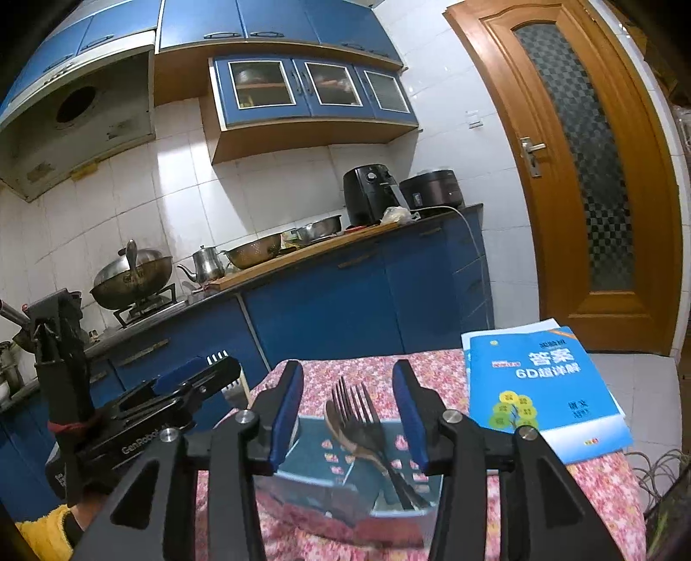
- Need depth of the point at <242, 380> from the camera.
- roughly 0.239 metres
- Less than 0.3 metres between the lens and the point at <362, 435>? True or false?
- true
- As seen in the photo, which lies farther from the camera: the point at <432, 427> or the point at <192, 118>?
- the point at <192, 118>
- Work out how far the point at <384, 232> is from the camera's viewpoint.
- roughly 0.839 metres
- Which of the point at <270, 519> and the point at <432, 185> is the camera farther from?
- the point at <432, 185>
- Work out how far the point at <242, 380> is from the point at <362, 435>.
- roughly 0.132 metres
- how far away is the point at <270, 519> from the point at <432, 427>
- roughly 0.253 metres
